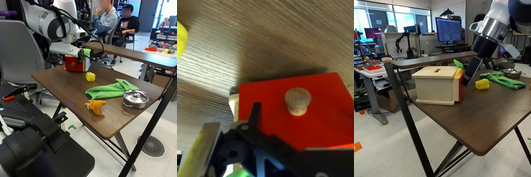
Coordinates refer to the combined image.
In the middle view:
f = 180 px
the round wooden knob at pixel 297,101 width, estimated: 24 mm.
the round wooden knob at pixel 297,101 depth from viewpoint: 166 mm.
